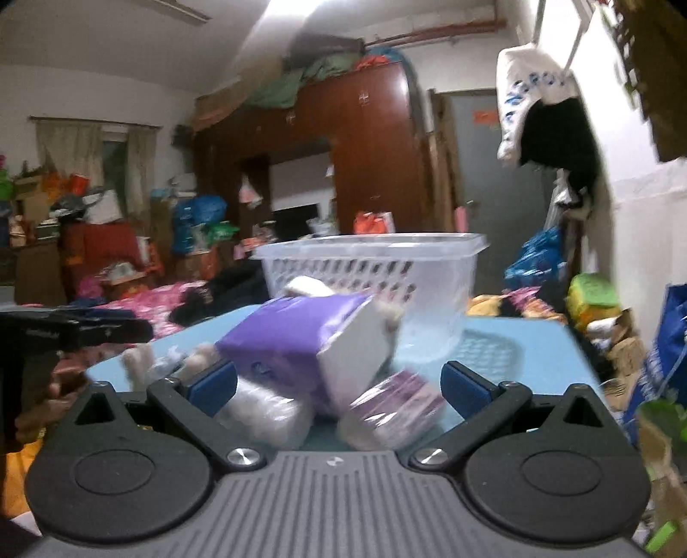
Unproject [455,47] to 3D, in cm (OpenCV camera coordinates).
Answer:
(114.7, -238.8, 239.0)

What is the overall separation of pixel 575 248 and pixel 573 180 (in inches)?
16.50

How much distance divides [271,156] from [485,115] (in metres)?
2.170

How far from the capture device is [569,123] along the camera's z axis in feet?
3.200

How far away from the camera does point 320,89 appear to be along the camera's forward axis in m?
2.588

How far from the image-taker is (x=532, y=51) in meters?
0.967

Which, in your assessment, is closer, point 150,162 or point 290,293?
point 290,293

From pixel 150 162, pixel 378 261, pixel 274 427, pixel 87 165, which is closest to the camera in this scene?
pixel 274 427

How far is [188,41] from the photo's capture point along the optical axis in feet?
8.194

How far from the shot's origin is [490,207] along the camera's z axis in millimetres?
2459

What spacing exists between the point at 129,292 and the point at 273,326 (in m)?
2.987

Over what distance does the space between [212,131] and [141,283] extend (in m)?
1.961

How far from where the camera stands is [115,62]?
2.330m

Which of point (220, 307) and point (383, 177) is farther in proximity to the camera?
point (383, 177)

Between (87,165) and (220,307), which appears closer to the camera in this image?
(220,307)

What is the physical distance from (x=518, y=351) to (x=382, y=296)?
0.175 metres

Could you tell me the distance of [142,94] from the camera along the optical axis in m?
2.992

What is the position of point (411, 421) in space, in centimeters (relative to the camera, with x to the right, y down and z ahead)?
(4.6, 8.8, 19.4)

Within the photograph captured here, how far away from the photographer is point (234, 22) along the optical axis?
236.3cm

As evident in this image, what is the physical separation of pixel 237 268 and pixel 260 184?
2.082 meters

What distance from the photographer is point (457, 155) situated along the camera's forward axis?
2.509 m

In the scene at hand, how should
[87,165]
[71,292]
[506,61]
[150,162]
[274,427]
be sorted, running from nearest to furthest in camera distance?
1. [274,427]
2. [506,61]
3. [71,292]
4. [87,165]
5. [150,162]

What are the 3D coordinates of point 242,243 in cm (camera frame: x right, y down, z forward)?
(-105.4, -46.5, 332.0)
